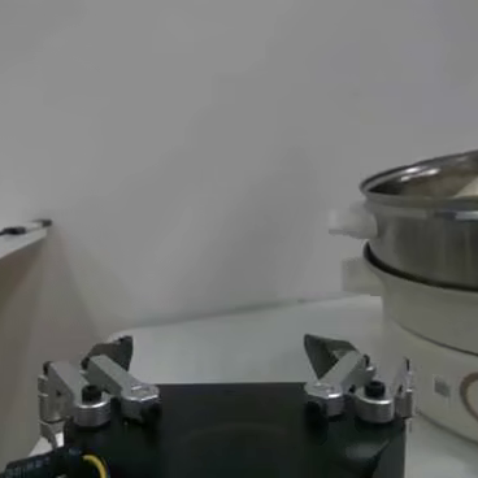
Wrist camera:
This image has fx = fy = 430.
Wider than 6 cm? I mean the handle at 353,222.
no
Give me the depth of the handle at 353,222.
16.4 in
